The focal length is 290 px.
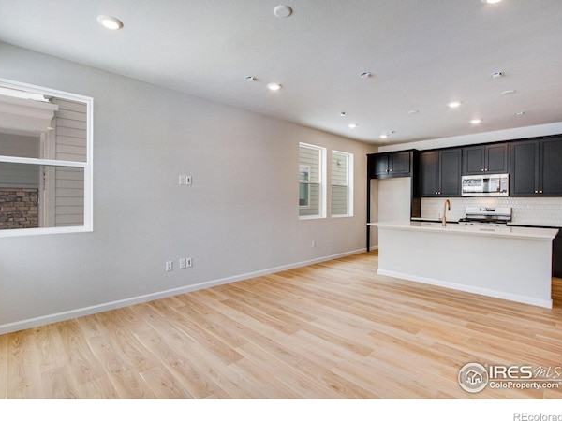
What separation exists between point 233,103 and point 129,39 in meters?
1.84

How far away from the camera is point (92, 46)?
272 centimetres

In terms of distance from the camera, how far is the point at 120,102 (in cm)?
335

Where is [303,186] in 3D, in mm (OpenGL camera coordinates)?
(475, 519, -6233)

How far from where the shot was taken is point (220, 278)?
4.37m

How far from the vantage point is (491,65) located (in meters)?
3.12

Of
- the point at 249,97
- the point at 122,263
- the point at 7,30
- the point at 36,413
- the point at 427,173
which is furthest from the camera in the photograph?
the point at 427,173

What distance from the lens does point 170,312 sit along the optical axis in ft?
10.8

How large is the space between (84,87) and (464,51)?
396 cm

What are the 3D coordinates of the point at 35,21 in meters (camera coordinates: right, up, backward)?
(-2.05, 1.58, -2.33)

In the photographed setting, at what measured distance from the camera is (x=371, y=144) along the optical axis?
7.47 m

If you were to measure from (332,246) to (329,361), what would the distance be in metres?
4.15

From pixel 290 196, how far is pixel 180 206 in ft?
7.20

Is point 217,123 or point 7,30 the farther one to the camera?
point 217,123

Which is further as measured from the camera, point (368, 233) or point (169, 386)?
point (368, 233)

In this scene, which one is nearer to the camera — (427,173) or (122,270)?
(122,270)

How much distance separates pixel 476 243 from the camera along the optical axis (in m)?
4.07

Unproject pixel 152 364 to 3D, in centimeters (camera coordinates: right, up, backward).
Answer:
(-101, -121, -223)

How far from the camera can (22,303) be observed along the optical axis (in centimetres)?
277

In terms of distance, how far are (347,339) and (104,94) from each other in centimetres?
371

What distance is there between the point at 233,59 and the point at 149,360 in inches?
116

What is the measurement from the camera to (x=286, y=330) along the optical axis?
9.35 feet

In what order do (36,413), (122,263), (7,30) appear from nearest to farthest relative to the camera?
(36,413)
(7,30)
(122,263)
